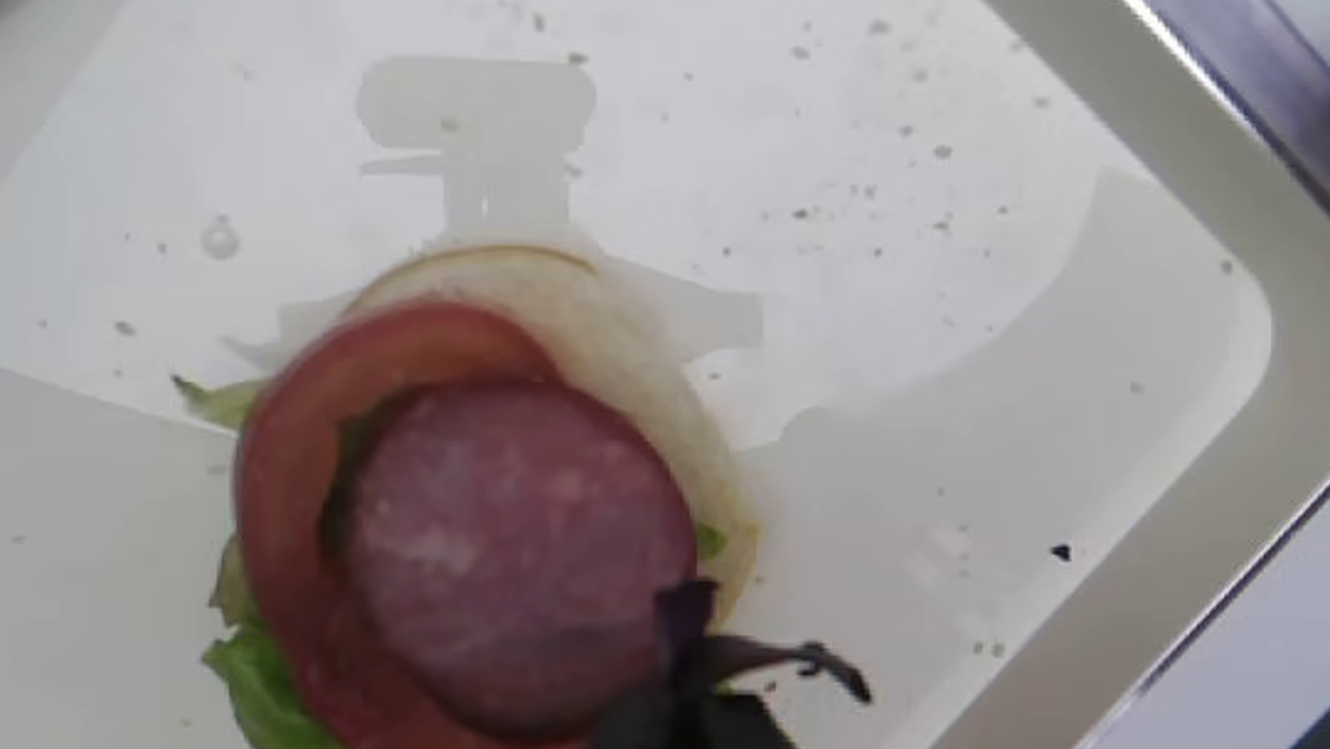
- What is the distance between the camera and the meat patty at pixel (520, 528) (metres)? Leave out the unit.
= 0.187
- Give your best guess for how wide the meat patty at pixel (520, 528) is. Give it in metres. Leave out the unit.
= 0.059
